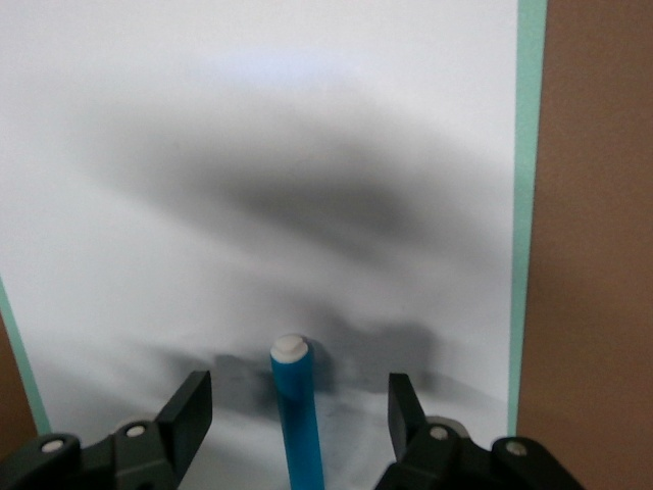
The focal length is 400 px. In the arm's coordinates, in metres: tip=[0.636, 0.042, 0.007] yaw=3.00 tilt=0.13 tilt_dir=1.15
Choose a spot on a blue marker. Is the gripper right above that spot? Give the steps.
Blue marker: pixel (297, 423)
Where the gripper would land: (303, 390)
Error right in the picture ≈ -0.003 m
Error up in the picture ≈ -0.015 m
Picture right, in the arm's axes = (cos(yaw), sin(yaw)) = (cos(3.00), sin(3.00)) = (-0.990, 0.141)
Picture up, in the arm's axes = (-sin(yaw), cos(yaw)) = (-0.141, -0.990)
Move = error right · picture right + error up · picture up = -0.003 · (-0.990, 0.141) + (-0.015) · (-0.141, -0.990) = (0.005, 0.014) m
Target = tip + move = (0.636, 0.042) + (0.005, 0.014) = (0.641, 0.056) m
Distance to move = √(0.005² + 0.014²) = 0.015 m
Lined up (within 0.02 m)? 0.015 < 0.02, so yes
